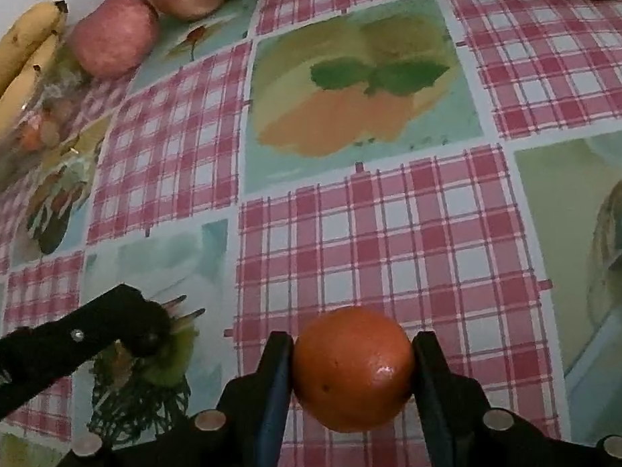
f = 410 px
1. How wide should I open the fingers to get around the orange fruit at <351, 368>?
about 0.032 meters
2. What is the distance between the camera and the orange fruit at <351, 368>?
about 0.101 meters
